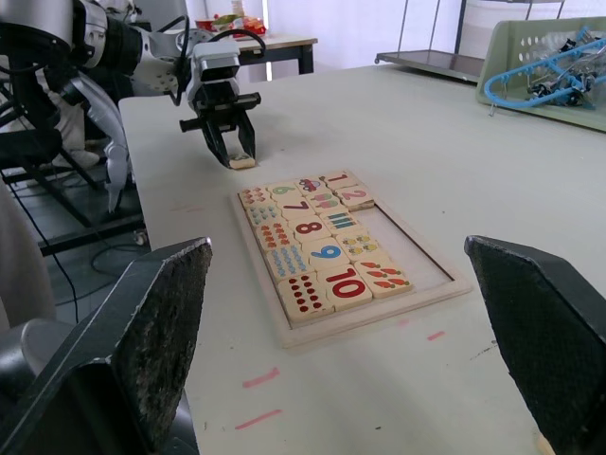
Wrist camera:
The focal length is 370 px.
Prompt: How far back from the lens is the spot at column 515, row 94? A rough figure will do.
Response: 55 centimeters

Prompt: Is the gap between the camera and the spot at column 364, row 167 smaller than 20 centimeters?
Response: no

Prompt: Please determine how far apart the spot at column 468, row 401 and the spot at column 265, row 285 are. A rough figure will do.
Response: 13 centimeters

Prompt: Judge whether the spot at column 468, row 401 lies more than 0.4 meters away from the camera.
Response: no

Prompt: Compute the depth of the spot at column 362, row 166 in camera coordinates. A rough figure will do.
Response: 41 centimeters

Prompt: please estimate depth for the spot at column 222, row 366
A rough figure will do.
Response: 20 centimeters

